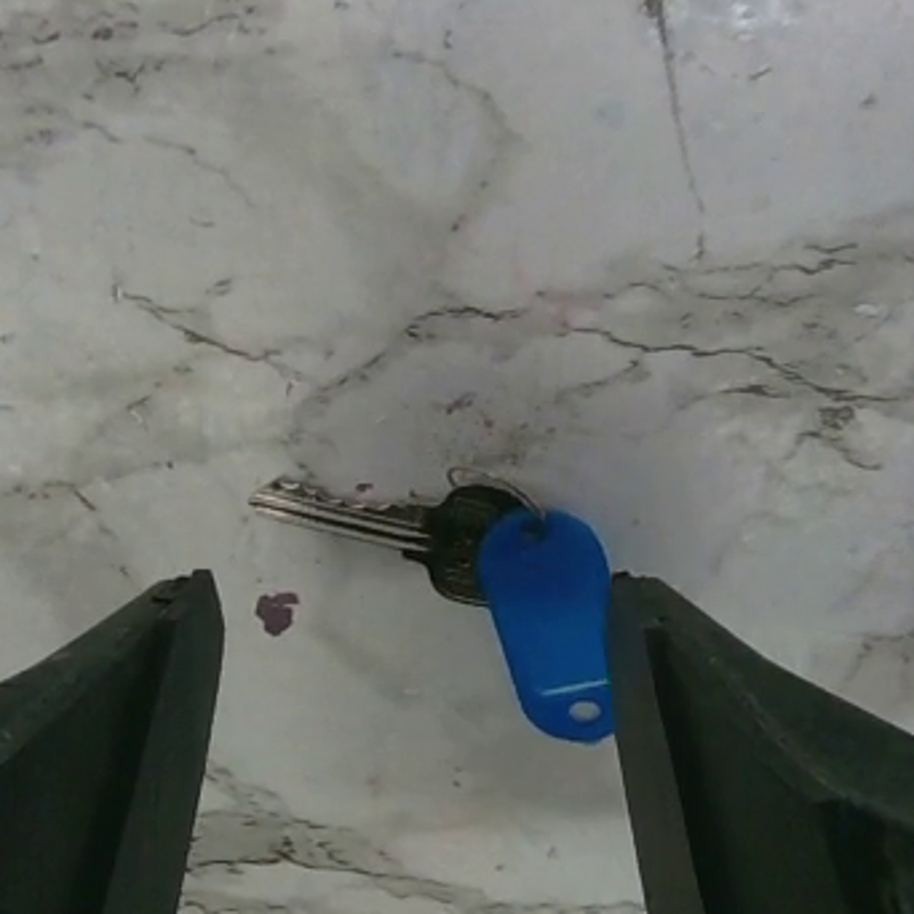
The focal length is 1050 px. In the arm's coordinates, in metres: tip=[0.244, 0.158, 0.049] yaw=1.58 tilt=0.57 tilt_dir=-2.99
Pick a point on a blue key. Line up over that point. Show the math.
Blue key: at (543, 575)
Spot straight below the gripper: (436, 511)
Gap right in the picture ≈ 0.019 m
Gap up in the picture ≈ -0.006 m
Picture right, in the arm's axes = (cos(yaw), sin(yaw)) = (cos(1.58), sin(1.58)) = (-0.009, 1.000)
Picture up, in the arm's axes = (-sin(yaw), cos(yaw)) = (-1.000, -0.009)
Move = gap right · picture right + gap up · picture up = 0.019 · (-0.009, 1.000) + (-0.006) · (-1.000, -0.009) = (0.006, 0.019) m
Target = tip + move = (0.244, 0.158) + (0.006, 0.019) = (0.250, 0.177) m
Distance to move = √(0.006² + 0.019²) = 0.01992 m
Lined up before the move (within 0.02 m)? 0.01992 < 0.02, so yes
